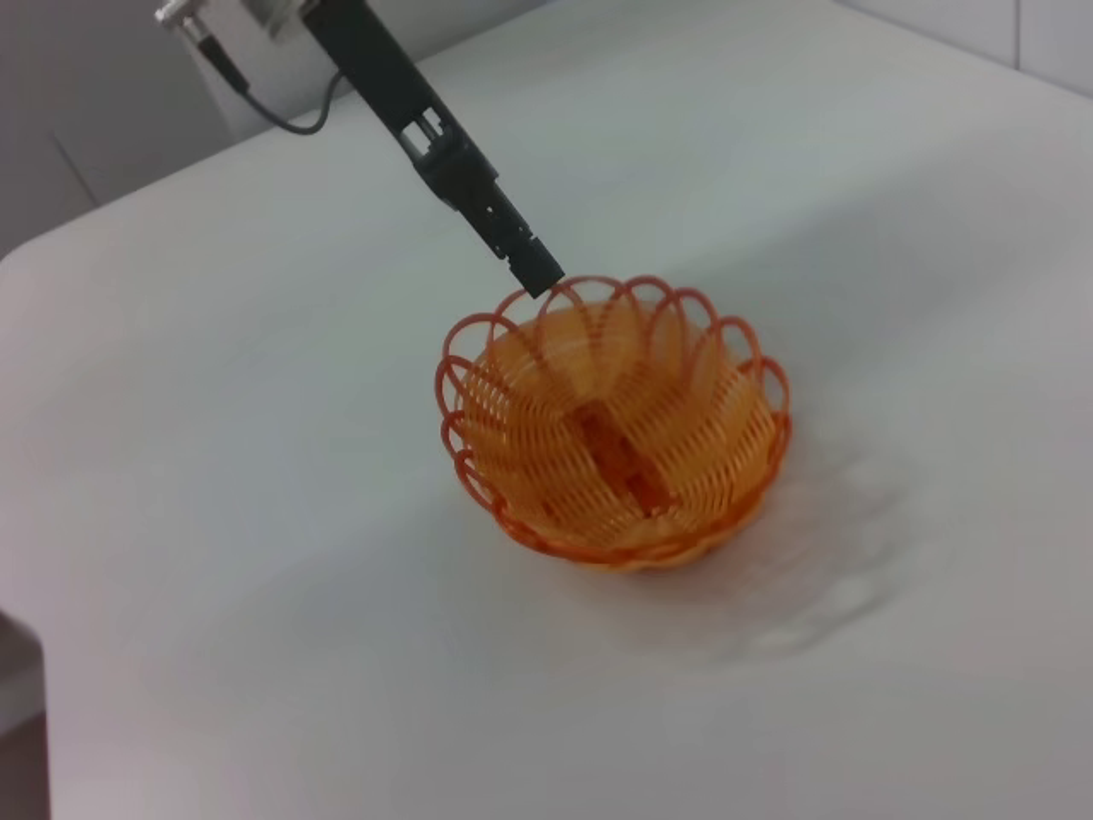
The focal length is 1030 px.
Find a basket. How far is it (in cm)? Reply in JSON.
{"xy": [578, 465], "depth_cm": 44.4}
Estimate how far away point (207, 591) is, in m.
0.48
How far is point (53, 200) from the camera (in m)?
1.07
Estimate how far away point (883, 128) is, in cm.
60.8
